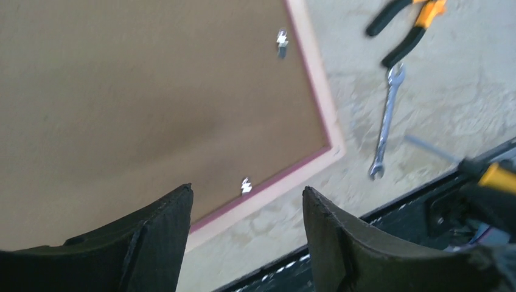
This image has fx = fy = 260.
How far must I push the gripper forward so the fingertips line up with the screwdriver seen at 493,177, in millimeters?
Around 26 millimeters.
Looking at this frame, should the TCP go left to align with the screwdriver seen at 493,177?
No.
